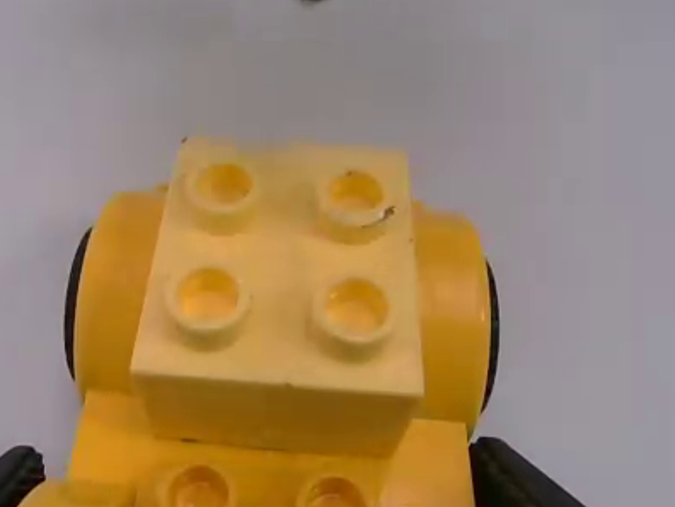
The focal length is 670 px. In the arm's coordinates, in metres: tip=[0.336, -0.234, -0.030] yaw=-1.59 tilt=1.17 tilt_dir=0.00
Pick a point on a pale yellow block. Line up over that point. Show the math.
Pale yellow block: pixel (278, 292)
Spot straight below the gripper: (253, 480)
Error right in the picture ≈ 0.004 m
Error up in the picture ≈ 0.009 m
Picture right, in the arm's axes = (cos(yaw), sin(yaw)) = (cos(-1.59), sin(-1.59)) = (-0.019, -1.000)
Picture up, in the arm's axes = (-sin(yaw), cos(yaw)) = (1.000, -0.019)
Move = error right * picture right + error up * picture up = 0.004 * (-0.019, -1.000) + 0.009 * (1.000, -0.019) = (0.009, -0.004) m
Target = tip + move = (0.336, -0.234) + (0.009, -0.004) = (0.345, -0.238) m
Length of the move = sqrt(0.009^2 + (-0.004)^2) = 0.010 m
Lined up before the move (within 0.02 m)? 0.010 < 0.02, so yes
